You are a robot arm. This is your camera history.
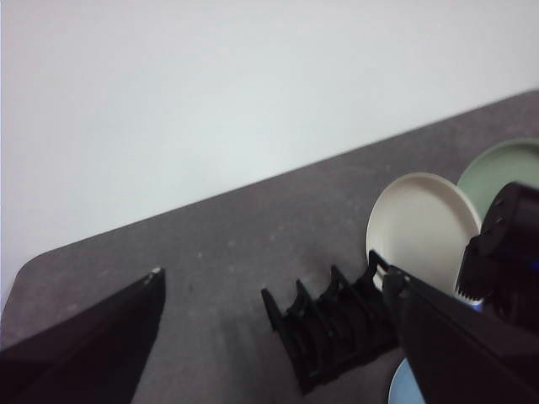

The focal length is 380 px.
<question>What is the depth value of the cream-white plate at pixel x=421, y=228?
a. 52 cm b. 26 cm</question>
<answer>a.</answer>
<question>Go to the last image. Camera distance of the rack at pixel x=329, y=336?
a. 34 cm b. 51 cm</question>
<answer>b.</answer>
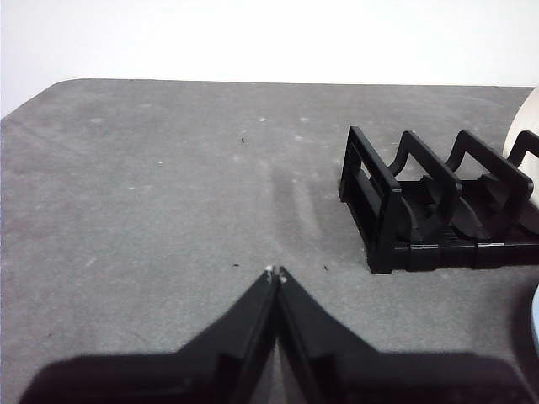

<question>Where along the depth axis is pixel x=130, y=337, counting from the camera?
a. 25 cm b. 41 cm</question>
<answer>a.</answer>
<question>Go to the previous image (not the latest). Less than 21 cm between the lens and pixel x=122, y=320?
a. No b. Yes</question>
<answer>b.</answer>
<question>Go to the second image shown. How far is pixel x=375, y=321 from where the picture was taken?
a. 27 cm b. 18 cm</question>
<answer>a.</answer>
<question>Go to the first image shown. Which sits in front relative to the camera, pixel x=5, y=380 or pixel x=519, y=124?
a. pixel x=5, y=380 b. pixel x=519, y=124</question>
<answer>a.</answer>
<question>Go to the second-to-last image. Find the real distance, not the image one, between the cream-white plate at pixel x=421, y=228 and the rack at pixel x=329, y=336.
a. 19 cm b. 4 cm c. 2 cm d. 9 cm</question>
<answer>a.</answer>
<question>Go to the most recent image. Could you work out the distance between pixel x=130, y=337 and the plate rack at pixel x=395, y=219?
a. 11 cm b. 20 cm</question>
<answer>b.</answer>
